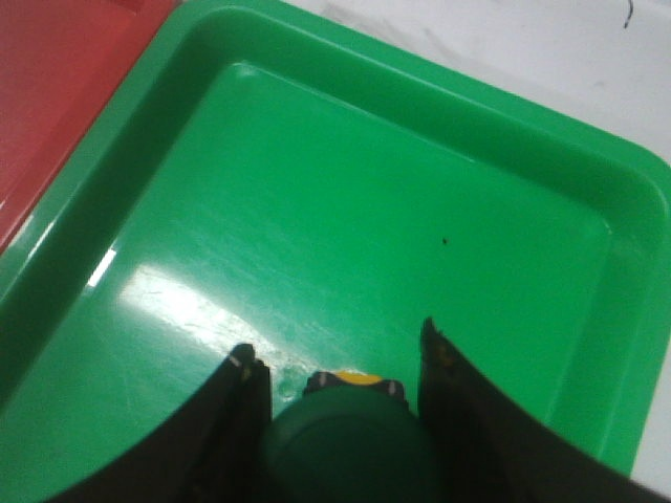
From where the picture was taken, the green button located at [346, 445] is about 4 in away.
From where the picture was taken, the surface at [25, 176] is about 9 in away.
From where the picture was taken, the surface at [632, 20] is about 12 in away.
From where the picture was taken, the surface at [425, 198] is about 10 in away.
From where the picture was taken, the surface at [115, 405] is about 9 in away.
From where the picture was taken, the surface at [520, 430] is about 3 in away.
